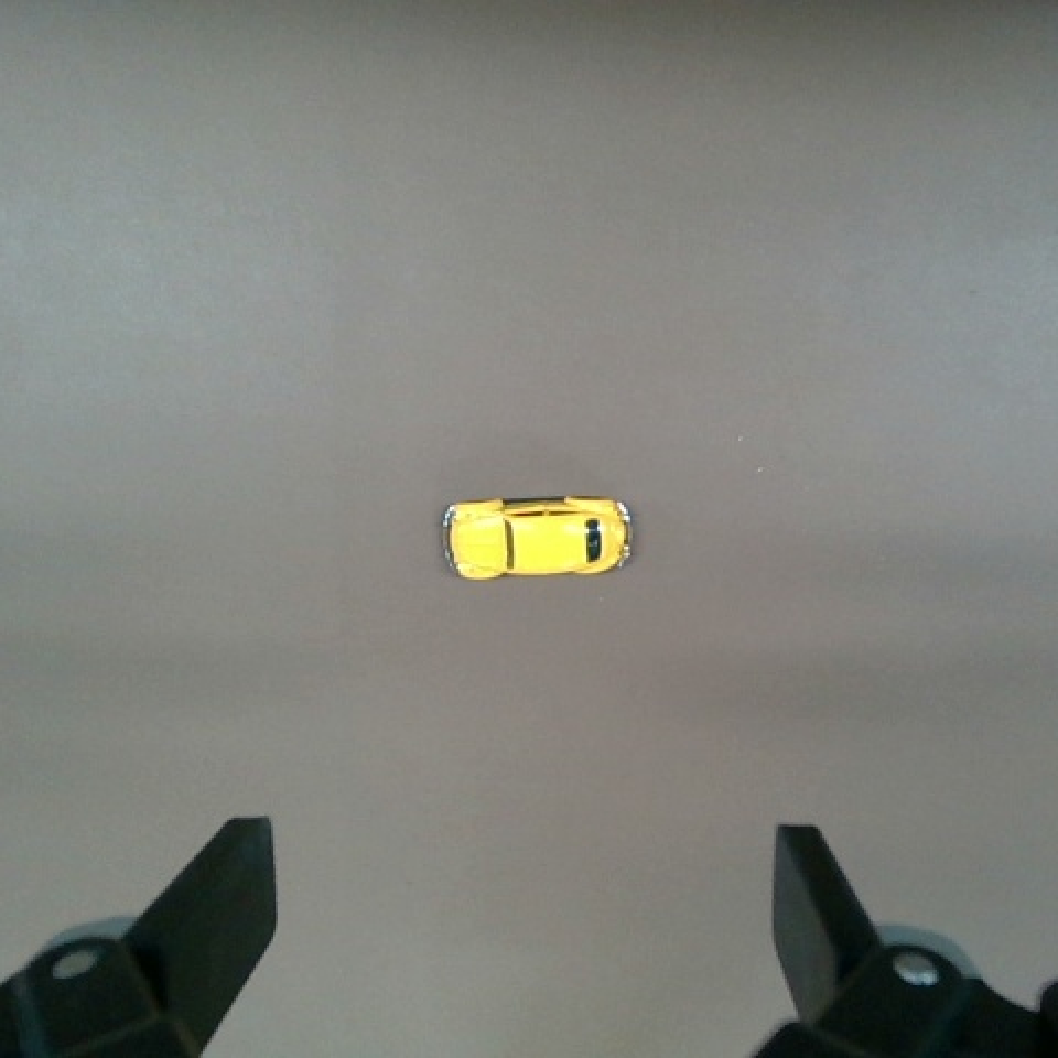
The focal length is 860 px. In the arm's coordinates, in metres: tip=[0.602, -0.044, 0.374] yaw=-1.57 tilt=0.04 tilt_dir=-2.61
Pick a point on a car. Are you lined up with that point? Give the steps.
Car: pixel (541, 541)
Going straight down, the gripper lands at: (551, 548)
Error right in the image ≈ -0.006 m
Error up in the image ≈ 0.005 m
Image right, in the arm's axes = (cos(yaw), sin(yaw)) = (cos(-1.57), sin(-1.57)) = (0.001, -1.000)
Image up, in the arm's axes = (-sin(yaw), cos(yaw)) = (1.000, 0.001)
Move = error right · image right + error up · image up = -0.006 · (0.001, -1.000) + 0.005 · (1.000, 0.001) = (0.005, 0.006) m
Goal = tip + move = (0.602, -0.044) + (0.005, 0.006) = (0.607, -0.038) m
Distance to move = √(0.005² + 0.006²) = 0.008 m
Lined up (within 0.02 m)? 0.008 < 0.02, so yes
